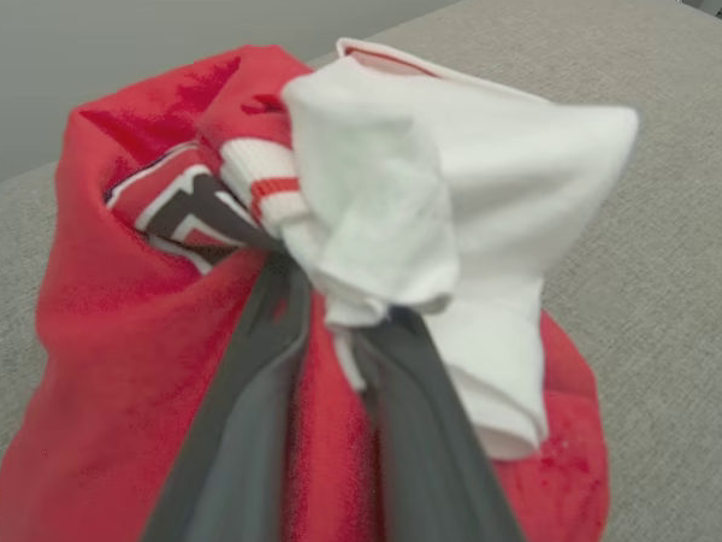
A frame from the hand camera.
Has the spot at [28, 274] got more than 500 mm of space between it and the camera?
no
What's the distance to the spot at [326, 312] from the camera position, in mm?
83
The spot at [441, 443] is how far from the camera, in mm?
65
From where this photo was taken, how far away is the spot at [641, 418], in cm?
23.1
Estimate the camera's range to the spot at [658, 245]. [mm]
289
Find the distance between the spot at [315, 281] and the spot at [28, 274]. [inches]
8.4
